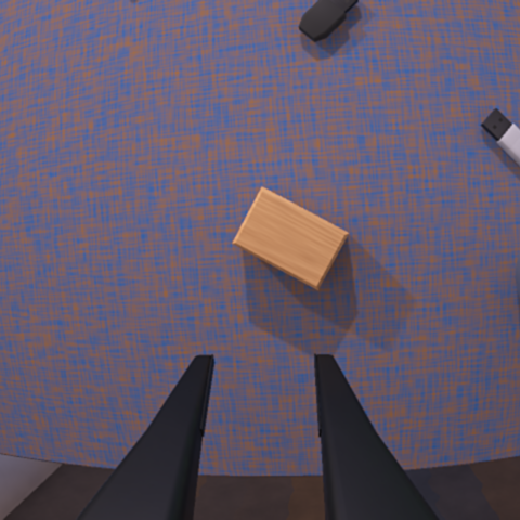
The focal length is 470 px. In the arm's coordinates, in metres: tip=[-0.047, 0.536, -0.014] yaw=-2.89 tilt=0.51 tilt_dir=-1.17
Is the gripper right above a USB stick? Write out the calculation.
USB stick: at (517, 144)
Going straight down, the gripper lands at: (284, 314)
Offset right in the picture ≈ 0.121 m
Offset up in the picture ≈ 0.088 m
Picture right, in the arm's axes = (cos(yaw), sin(yaw)) = (cos(-2.89), sin(-2.89)) = (-0.969, -0.249)
Picture up, in the arm's axes = (-sin(yaw), cos(yaw)) = (0.249, -0.969)
Move = offset right × picture right + offset up × picture up = 0.121 × (-0.969, -0.249) + 0.088 × (0.249, -0.969) = (-0.095, -0.115) m
New position = tip + move = (-0.047, 0.536) + (-0.095, -0.115) = (-0.142, 0.421) m
Length of the move = √((-0.095)² + (-0.115)²) = 0.149 m
Lined up (within 0.02 m)? 0.149 ≥ 0.02, so no
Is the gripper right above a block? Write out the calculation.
Block: at (290, 237)
Going straight down, the gripper lands at: (284, 314)
Offset right in the picture ≈ 0.006 m
Offset up in the picture ≈ 0.041 m
Picture right, in the arm's axes = (cos(yaw), sin(yaw)) = (cos(-2.89), sin(-2.89)) = (-0.969, -0.249)
Picture up, in the arm's axes = (-sin(yaw), cos(yaw)) = (0.249, -0.969)
Move = offset right × picture right + offset up × picture up = 0.006 × (-0.969, -0.249) + 0.041 × (0.249, -0.969) = (0.004, -0.041) m
New position = tip + move = (-0.047, 0.536) + (0.004, -0.041) = (-0.043, 0.495) m
Length of the move = √(0.004² + (-0.041)²) = 0.041 m
Lined up (within 0.02 m)? 0.041 ≥ 0.02, so no
